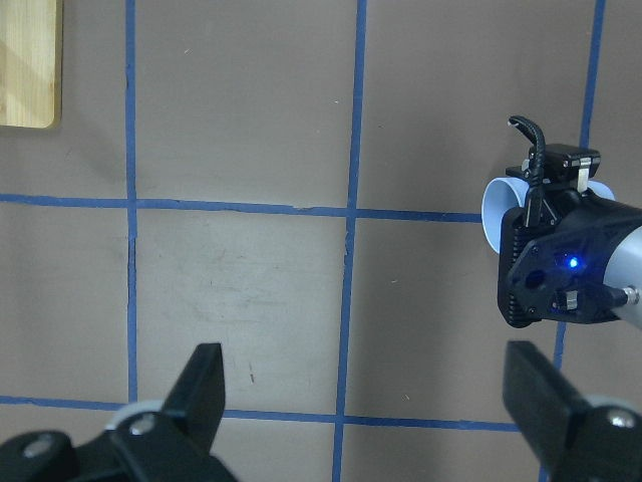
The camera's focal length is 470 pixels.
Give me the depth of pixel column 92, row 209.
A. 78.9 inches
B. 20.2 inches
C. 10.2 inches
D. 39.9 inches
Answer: B
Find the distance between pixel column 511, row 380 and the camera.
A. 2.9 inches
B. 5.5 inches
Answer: B
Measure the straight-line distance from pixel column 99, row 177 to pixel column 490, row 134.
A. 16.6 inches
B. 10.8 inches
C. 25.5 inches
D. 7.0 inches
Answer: A
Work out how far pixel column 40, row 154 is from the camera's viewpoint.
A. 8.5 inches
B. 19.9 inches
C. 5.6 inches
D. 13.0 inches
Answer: B
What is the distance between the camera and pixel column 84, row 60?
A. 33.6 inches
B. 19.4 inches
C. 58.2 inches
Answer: B
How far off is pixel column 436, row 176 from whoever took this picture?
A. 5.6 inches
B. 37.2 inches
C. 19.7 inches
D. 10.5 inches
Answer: C
